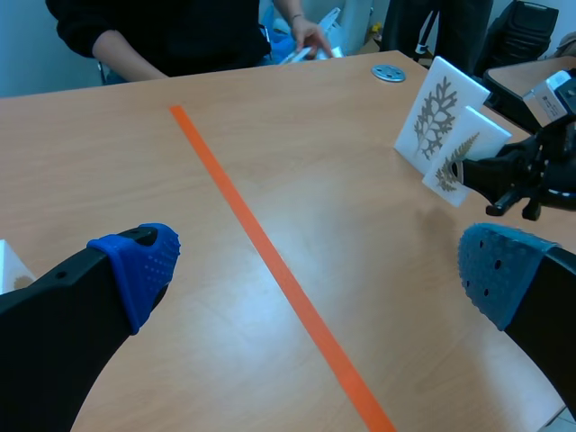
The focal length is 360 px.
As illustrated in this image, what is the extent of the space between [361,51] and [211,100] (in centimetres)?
175.2

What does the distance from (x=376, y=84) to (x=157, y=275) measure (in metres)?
0.694

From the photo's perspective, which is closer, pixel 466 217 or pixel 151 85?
pixel 466 217

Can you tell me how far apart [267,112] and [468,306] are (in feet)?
1.339

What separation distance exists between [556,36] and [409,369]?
202.0 cm

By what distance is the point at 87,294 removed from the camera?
0.076 metres

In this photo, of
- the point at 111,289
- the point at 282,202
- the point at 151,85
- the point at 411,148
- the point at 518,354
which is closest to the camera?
the point at 111,289

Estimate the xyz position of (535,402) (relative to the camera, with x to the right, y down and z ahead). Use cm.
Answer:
(22.4, 16.5, 32.2)

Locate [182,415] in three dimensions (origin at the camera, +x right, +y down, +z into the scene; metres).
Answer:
(-0.086, 0.152, 0.278)

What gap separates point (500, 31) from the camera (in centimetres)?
170.4

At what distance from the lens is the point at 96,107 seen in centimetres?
52.7

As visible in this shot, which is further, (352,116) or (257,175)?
(352,116)

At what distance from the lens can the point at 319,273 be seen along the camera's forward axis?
384mm

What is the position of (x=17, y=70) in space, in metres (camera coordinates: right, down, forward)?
(-0.673, -0.376, 0.861)

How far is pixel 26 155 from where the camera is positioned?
0.442 meters

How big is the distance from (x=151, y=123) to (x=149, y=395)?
38.1cm

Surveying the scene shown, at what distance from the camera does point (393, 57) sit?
2.611ft

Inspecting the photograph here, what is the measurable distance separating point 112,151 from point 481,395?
0.504 metres

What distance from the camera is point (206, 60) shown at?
0.826 meters

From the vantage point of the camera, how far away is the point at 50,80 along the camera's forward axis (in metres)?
0.917

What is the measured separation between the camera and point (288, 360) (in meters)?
0.318

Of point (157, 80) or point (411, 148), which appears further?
point (157, 80)

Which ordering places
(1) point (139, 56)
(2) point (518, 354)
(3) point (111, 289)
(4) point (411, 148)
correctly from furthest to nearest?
(1) point (139, 56)
(4) point (411, 148)
(2) point (518, 354)
(3) point (111, 289)
